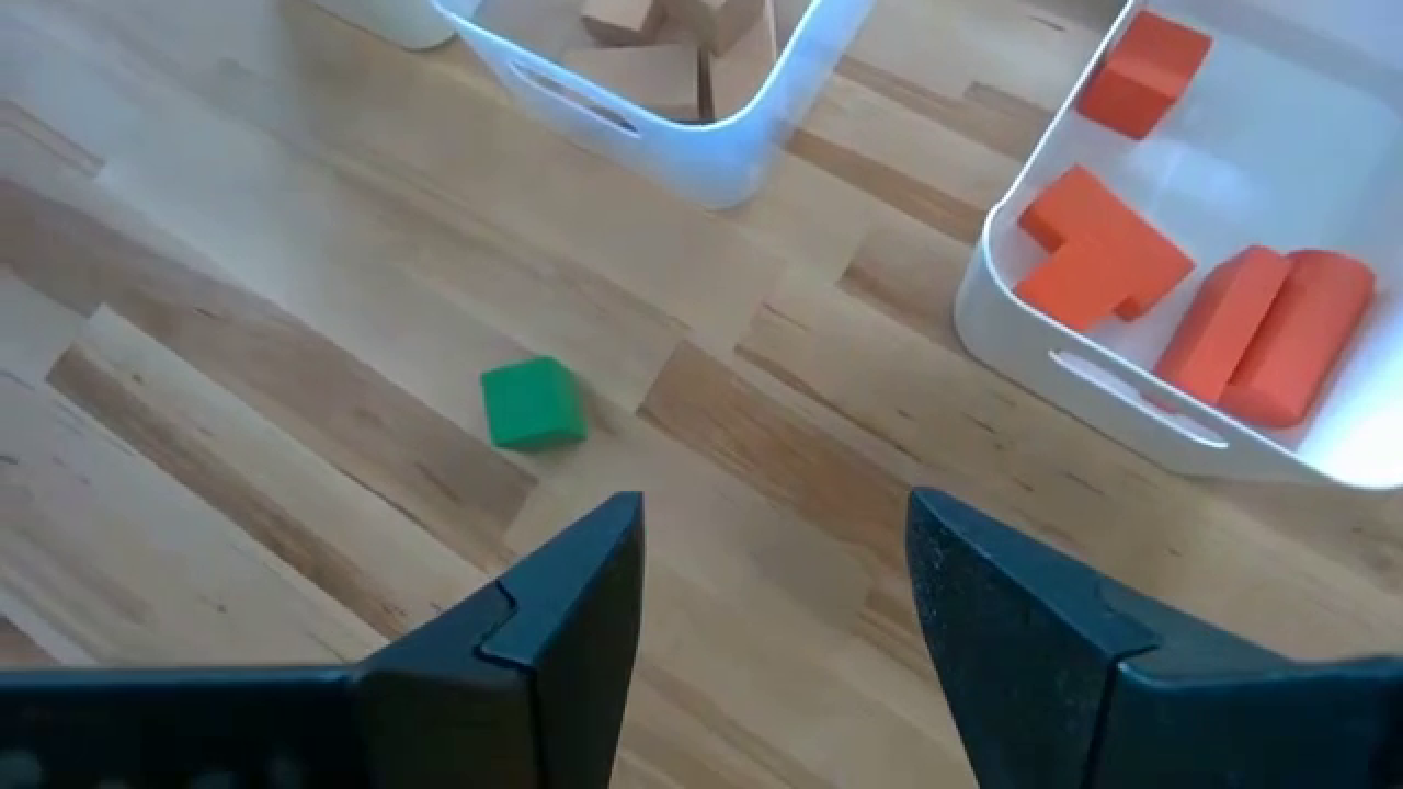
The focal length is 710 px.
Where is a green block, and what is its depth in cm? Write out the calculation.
Location: (529, 391)
Edge pixels: (486, 414), (576, 396)
Apparent span = sqrt((576 - 486)^2 + (414 - 396)^2) = 92 px
Real span ≈ 3.5 cm
Distance from the camera = focal length * real span / apparent span = 710 * 3.5 / 92 = 27.0 cm
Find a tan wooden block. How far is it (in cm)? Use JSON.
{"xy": [649, 75], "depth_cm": 31.0}
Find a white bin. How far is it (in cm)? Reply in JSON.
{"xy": [1268, 163], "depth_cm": 29.0}
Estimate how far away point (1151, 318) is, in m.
0.282
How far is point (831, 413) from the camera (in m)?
0.291
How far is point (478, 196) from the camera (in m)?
0.327
